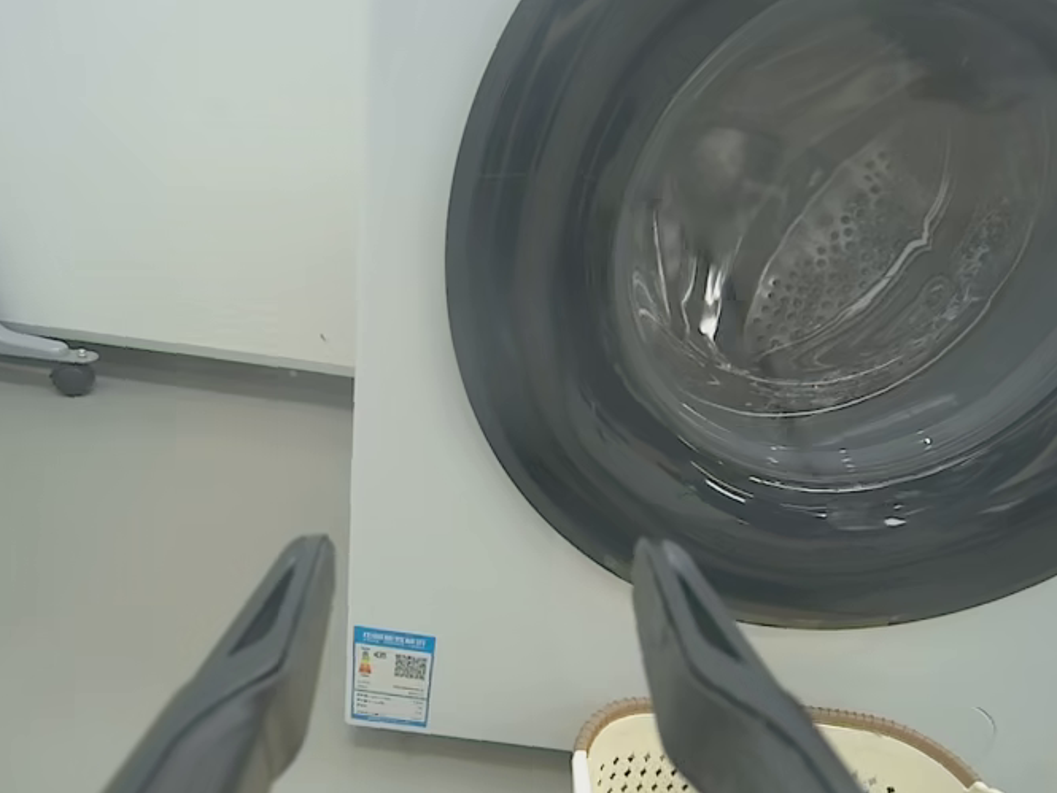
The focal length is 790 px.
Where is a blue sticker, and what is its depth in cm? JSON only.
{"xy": [393, 653], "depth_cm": 61.4}
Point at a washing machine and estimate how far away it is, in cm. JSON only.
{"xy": [873, 177], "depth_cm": 46.9}
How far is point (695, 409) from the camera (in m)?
0.525
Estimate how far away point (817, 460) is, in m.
0.534
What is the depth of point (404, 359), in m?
0.487
